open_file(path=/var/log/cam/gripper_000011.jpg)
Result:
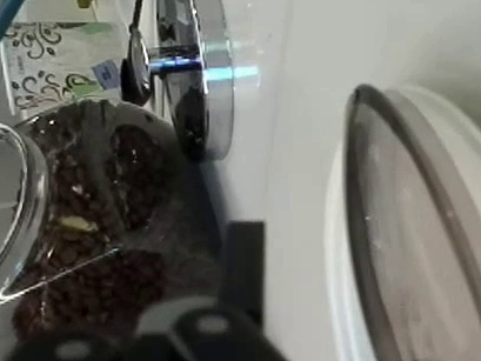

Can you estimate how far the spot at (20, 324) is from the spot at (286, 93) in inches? around 10 inches
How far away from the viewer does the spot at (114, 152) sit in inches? around 22 inches
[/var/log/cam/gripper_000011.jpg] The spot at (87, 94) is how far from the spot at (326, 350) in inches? around 20 inches
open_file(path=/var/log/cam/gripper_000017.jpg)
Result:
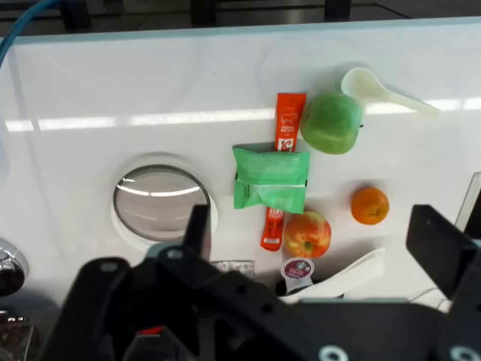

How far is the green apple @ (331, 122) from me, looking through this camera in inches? around 17 inches
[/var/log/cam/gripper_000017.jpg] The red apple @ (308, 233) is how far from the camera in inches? around 21 inches
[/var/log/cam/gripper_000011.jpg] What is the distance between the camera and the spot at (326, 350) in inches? around 15 inches
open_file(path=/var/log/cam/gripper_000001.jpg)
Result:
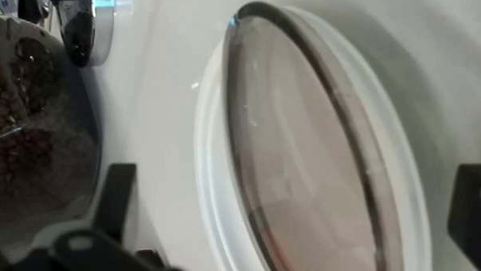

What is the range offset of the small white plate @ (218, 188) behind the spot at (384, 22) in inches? around 4 inches
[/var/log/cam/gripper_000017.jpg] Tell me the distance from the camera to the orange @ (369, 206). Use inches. around 21 inches
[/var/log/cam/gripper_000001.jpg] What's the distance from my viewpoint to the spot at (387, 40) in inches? around 8 inches
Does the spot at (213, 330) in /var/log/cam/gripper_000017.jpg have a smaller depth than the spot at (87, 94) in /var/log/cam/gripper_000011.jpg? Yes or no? yes
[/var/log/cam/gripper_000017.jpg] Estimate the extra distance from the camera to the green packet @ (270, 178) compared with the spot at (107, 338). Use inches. around 17 inches
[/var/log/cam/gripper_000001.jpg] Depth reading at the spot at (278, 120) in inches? around 9 inches
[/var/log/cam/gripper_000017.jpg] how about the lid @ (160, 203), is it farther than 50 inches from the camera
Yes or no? no
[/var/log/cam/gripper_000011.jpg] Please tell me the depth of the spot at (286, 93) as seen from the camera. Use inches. around 15 inches
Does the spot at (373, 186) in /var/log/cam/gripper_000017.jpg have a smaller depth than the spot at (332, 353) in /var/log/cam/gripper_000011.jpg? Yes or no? no
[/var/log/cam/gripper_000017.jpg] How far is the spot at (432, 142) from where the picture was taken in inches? around 20 inches
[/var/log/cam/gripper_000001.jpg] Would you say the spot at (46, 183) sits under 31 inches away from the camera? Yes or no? yes
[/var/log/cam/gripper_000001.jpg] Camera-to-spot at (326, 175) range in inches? around 9 inches
